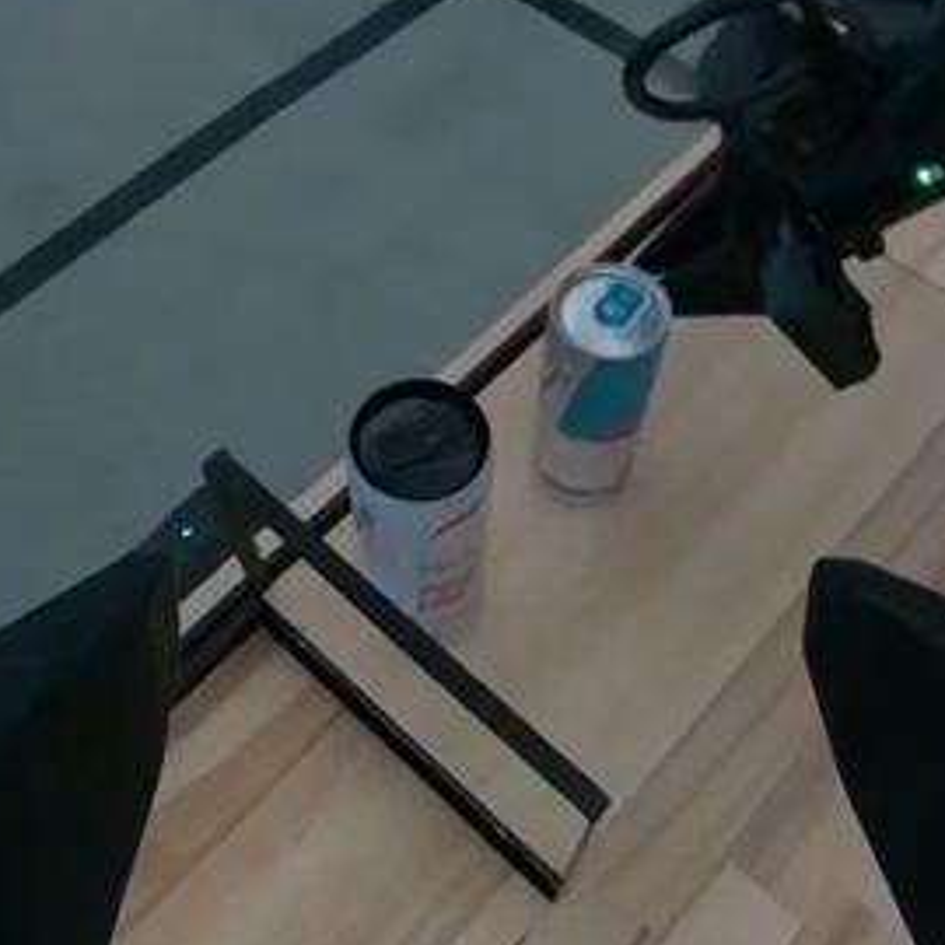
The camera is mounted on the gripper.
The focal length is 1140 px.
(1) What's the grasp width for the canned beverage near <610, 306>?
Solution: I'd estimate 4.7 centimetres.
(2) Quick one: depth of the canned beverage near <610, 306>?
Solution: I'd estimate 49.1 centimetres.
